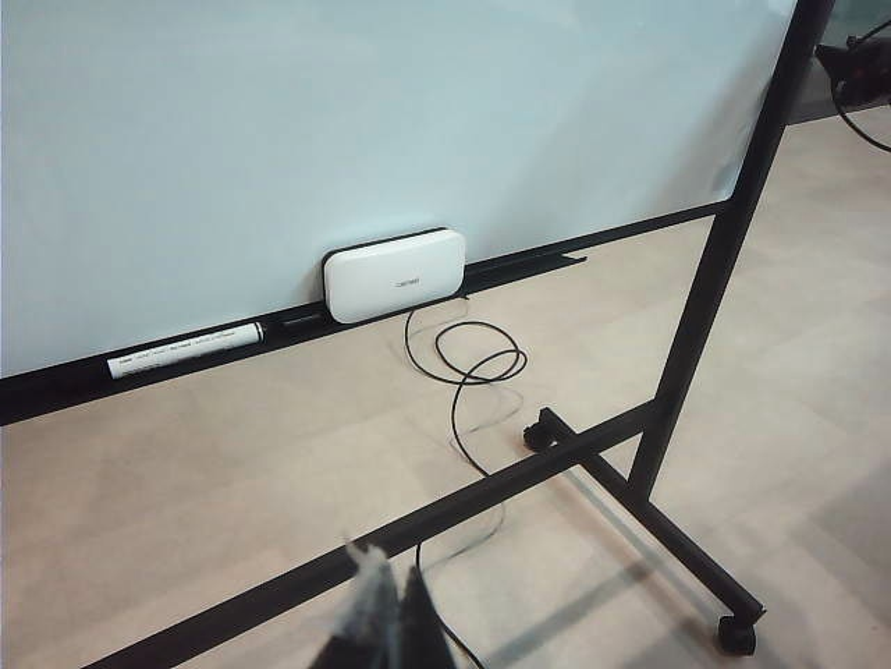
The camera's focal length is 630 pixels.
**Would a 24 inches advance of the TCP along its approach vector fall short of the whiteboard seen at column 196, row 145? True or false?**
false

**In the left-right direction, how far is the whiteboard from the fingers?**
left by 6.5 inches

